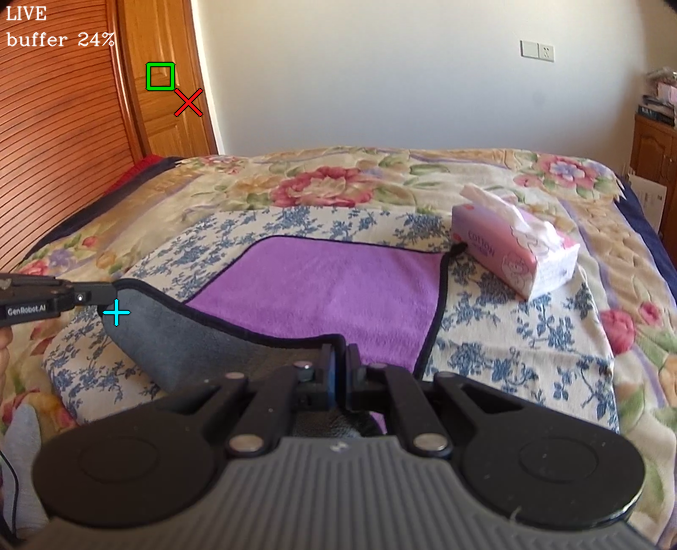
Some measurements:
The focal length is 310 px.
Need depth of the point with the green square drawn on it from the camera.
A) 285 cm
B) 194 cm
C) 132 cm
C
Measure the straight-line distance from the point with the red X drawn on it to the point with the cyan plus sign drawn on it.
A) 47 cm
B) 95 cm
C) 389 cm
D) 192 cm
D
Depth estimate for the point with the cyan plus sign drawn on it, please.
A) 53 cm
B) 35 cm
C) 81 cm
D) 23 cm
D
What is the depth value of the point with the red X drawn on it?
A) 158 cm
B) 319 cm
A
